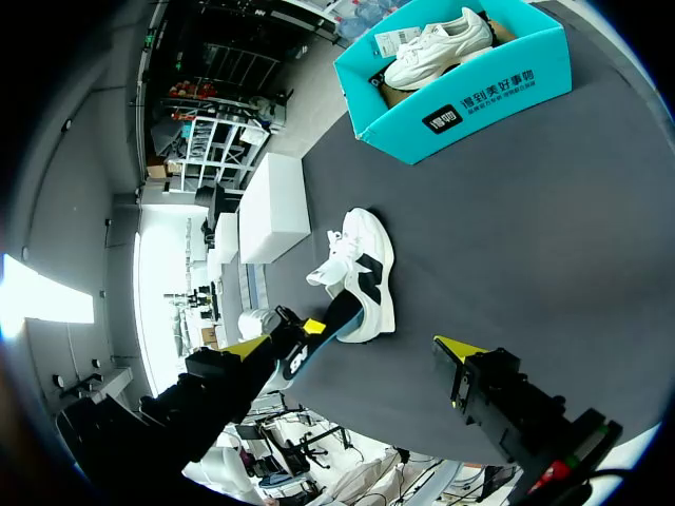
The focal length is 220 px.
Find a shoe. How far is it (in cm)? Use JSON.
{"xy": [357, 268], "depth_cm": 43.3}
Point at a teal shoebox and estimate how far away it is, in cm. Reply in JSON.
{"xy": [402, 134], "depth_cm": 31.8}
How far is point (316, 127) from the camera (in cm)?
209.0
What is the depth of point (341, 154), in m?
0.590
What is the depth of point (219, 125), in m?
2.943
